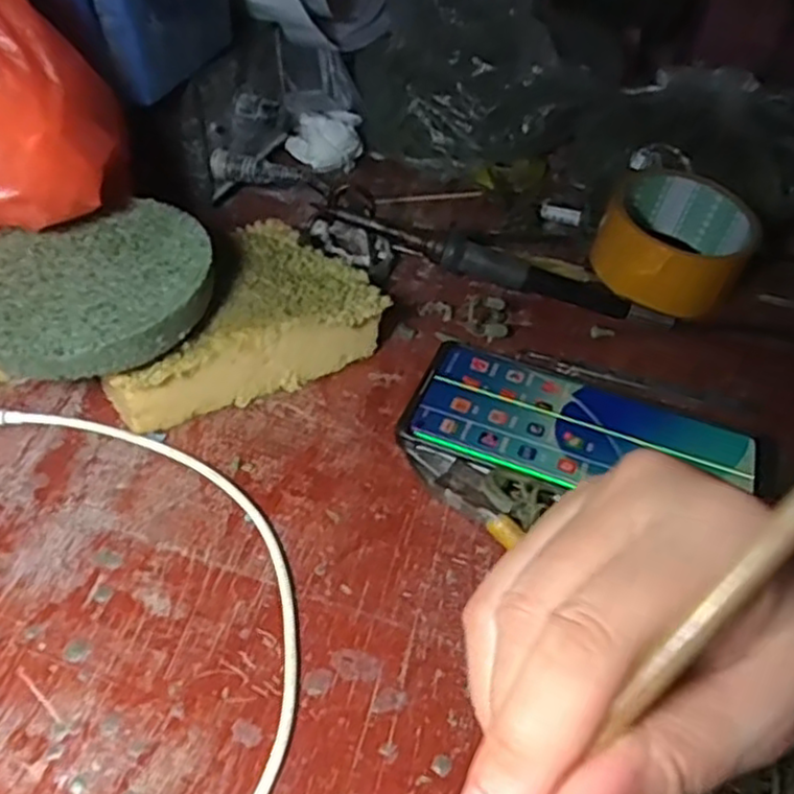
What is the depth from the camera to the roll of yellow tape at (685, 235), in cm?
45.2
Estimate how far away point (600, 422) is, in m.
0.35
